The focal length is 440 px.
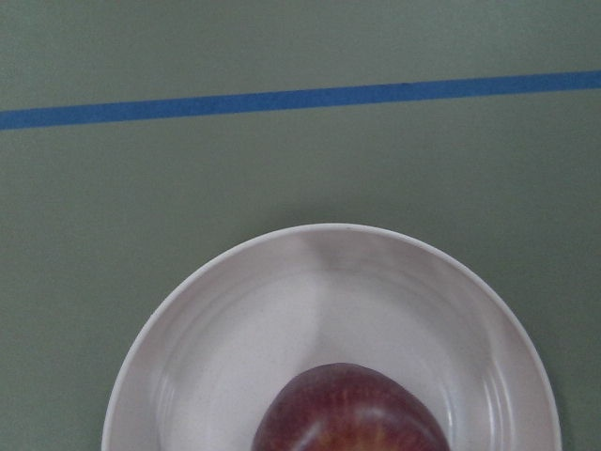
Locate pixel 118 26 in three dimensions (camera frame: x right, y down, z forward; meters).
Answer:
(-0.097, -0.107, 0.232)

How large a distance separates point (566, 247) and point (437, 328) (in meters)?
0.082

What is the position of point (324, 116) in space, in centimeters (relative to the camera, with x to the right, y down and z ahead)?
(1.3, -5.9, 23.0)

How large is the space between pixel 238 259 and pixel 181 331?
0.044m

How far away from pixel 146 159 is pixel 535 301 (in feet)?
0.700

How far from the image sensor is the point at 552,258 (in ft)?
0.739

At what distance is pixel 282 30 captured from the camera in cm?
23.3

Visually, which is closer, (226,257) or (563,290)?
(226,257)

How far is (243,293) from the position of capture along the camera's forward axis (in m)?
0.212

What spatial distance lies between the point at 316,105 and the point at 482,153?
0.298 feet

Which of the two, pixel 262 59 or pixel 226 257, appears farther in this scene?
pixel 262 59

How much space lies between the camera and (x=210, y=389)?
0.212 meters

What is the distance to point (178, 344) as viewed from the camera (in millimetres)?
207

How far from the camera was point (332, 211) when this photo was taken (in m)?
0.226

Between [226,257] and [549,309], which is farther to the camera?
[549,309]

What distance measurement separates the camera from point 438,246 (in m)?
0.225

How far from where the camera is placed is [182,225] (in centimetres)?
22.3

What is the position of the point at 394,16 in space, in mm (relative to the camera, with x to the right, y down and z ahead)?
(51, -114, 236)

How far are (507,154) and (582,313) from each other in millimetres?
90

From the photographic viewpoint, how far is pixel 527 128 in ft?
0.760

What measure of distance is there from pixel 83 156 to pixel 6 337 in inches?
3.88
